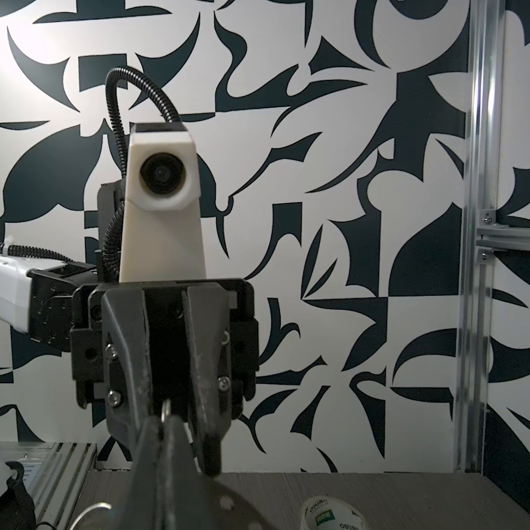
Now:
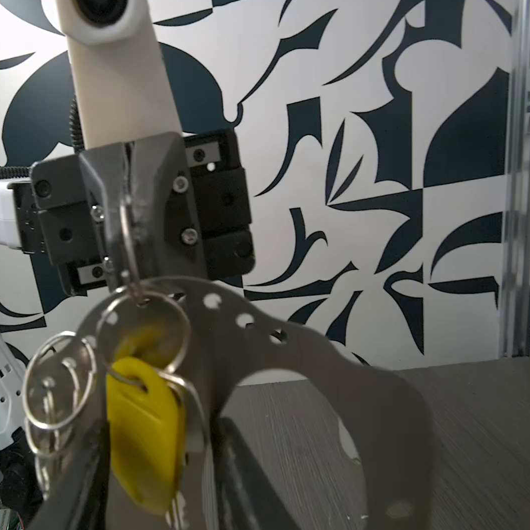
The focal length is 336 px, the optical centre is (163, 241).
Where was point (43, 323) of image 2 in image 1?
[10, 379]
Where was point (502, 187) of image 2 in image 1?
[456, 305]
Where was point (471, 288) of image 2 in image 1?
[428, 397]
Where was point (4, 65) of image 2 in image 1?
[18, 126]
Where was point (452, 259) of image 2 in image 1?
[412, 366]
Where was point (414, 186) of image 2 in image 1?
[380, 293]
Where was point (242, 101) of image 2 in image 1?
[233, 195]
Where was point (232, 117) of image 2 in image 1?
[222, 206]
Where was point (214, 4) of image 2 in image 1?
[216, 110]
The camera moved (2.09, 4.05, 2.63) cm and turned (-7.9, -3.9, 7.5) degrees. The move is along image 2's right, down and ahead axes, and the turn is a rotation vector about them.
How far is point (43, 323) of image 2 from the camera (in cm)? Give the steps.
In image 1: (10, 379)
Lens distortion: small, but non-square pixels can throw off triangulation
Estimated depth ≈ 74.0 cm
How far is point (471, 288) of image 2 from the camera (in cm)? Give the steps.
In image 1: (428, 397)
Lens distortion: small, but non-square pixels can throw off triangulation
Estimated depth ≈ 62.1 cm
